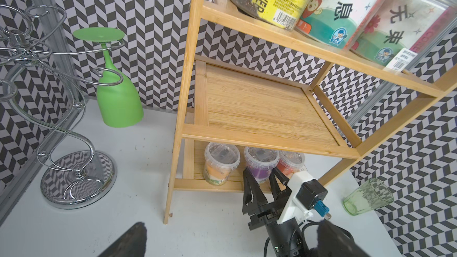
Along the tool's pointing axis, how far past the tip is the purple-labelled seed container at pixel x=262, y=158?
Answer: 234 mm from the fingertips.
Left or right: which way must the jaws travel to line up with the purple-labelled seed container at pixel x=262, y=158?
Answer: Right, judging by the image.
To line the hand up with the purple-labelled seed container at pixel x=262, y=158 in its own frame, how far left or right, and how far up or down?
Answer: Move the gripper 84 mm to the right and 135 mm down.
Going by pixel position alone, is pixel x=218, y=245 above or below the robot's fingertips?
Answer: In the photo, pixel x=218, y=245 is below the robot's fingertips.
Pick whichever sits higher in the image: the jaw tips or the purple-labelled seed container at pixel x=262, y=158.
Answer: The purple-labelled seed container at pixel x=262, y=158 is higher in the image.
